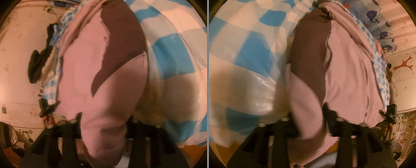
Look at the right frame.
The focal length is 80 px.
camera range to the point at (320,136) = 84 mm
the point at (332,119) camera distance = 80 mm
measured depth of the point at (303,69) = 98 mm
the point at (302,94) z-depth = 85 mm
